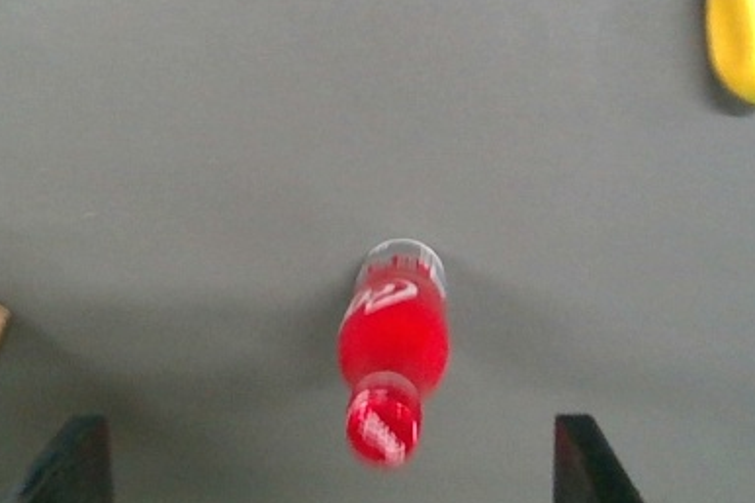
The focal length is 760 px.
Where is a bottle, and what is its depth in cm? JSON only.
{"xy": [394, 331], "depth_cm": 32.1}
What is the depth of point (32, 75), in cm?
45.4
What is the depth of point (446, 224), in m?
0.45
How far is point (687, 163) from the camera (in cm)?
43.7
